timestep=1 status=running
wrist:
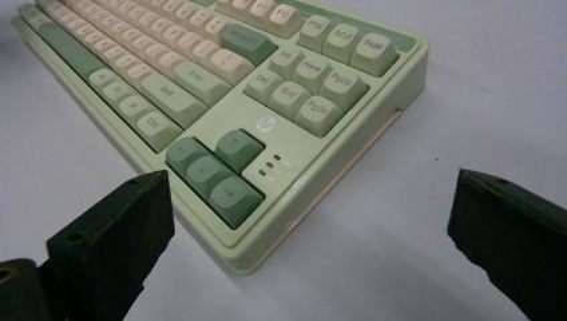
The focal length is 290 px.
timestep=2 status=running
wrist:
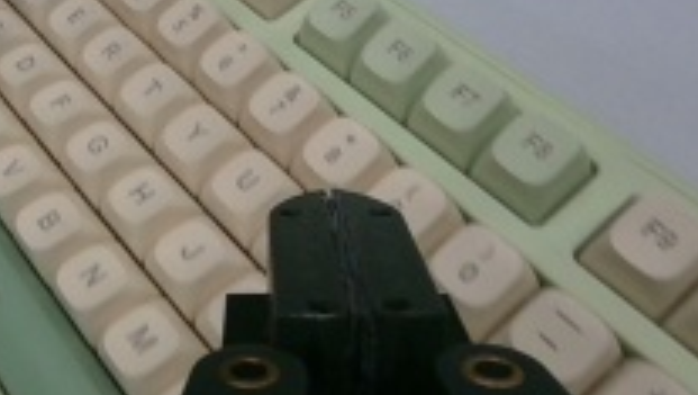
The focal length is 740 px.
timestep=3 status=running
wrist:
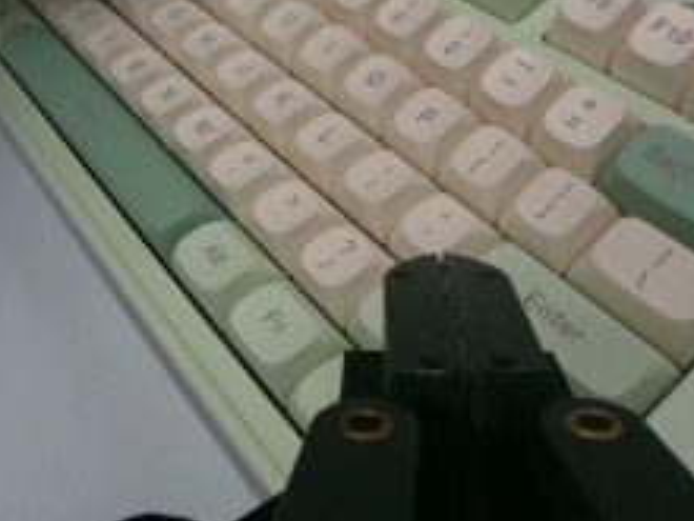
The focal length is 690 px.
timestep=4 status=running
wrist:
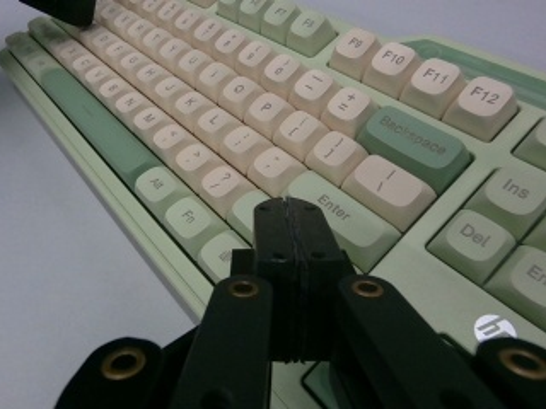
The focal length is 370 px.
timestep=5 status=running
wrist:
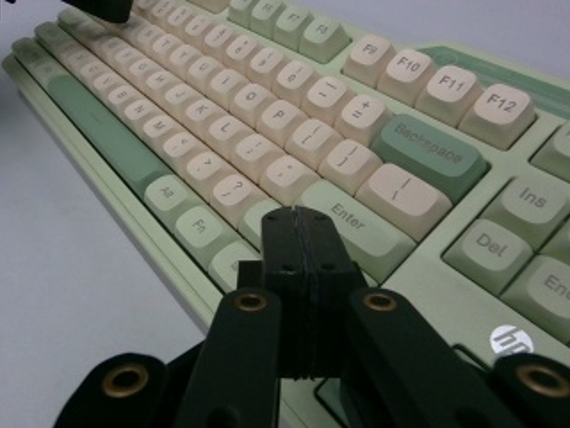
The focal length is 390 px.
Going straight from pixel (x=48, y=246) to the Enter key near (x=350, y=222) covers 0.149 meters.
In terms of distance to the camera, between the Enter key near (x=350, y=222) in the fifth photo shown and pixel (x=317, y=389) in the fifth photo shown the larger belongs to the Enter key near (x=350, y=222) in the fifth photo shown.
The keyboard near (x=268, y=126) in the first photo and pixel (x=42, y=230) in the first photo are 0.141 meters apart.
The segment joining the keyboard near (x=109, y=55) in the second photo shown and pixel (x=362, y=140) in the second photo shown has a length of 0.072 meters.
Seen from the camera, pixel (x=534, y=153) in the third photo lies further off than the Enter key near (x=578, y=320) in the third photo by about 0.023 meters.
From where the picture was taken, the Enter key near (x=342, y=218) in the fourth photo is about 0.124 meters away.
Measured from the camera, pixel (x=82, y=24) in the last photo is 0.243 meters away.
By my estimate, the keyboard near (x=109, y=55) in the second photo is 0.182 meters from the camera.
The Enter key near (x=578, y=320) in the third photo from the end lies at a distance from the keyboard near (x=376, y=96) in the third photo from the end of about 0.074 meters.
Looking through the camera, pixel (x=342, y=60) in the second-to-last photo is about 0.161 meters away.
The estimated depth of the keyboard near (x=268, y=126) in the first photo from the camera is 0.145 meters.
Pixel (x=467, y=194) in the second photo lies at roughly 0.156 meters from the camera.
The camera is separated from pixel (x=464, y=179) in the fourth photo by 0.128 meters.
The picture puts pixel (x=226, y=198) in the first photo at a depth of 0.120 meters.
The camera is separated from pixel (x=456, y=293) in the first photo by 0.121 meters.
